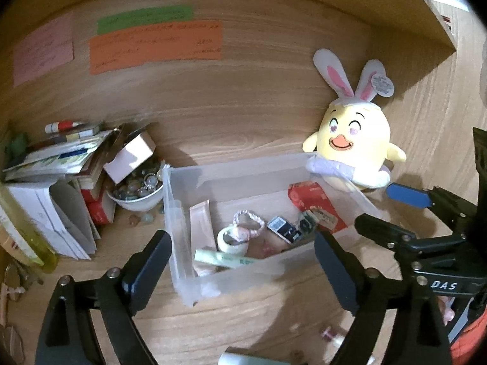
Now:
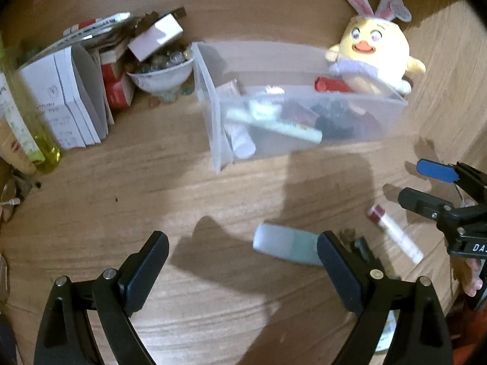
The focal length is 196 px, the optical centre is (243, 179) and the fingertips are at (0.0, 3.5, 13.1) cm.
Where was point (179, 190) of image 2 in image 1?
[161, 320]
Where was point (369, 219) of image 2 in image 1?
[321, 338]
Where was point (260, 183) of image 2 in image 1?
[225, 317]
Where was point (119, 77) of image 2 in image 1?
[100, 198]
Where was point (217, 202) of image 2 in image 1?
[190, 332]
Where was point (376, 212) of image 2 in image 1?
[329, 335]
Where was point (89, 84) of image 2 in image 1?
[72, 212]
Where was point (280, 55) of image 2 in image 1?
[252, 170]
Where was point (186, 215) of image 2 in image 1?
[168, 341]
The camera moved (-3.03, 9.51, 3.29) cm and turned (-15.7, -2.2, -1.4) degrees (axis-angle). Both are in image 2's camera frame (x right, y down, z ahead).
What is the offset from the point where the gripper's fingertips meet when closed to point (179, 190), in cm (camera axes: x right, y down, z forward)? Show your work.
In image 1: (161, 320)
Lens distortion: too large to triangulate
Estimated depth ≈ 16.9 cm
Right of the camera ≈ -5.7 cm
Down from the camera ≈ 1.0 cm
From the fingertips = (right, down, depth) - fingertips = (-5.7, 1.0, 16.9) - (0.0, 3.5, 13.1) = (-5.7, -2.5, 3.8) cm
Would closing now pinch that exact spot? no
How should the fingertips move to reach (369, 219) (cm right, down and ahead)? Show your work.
In image 1: (321, 338)
Lens distortion: large, but it mostly cancels out here
Without the rotation = (321, 338) rotated by (15.7, 2.2, 1.4) degrees = (314, 267)
Shift in x = 314 - 369 = -55 px
Pixels from centre = 314 - 243 = 71 px
Depth = (focal length · move right - pixels from centre · move ahead) / shift = (196 · (-3.03) - 71 · 3.29) / (-55) = (-593.88 - 233.59) / (-55) = -827.47 / (-55) = 15.0 cm
Right of the camera ≈ 11.6 cm
Down from the camera ≈ 3.7 cm
From the fingertips = (right, down, depth) - fingertips = (11.6, 3.7, 15.0) - (0.0, 3.5, 13.1) = (11.6, 0.2, 1.9) cm
Would closing now pinch that exact spot? no
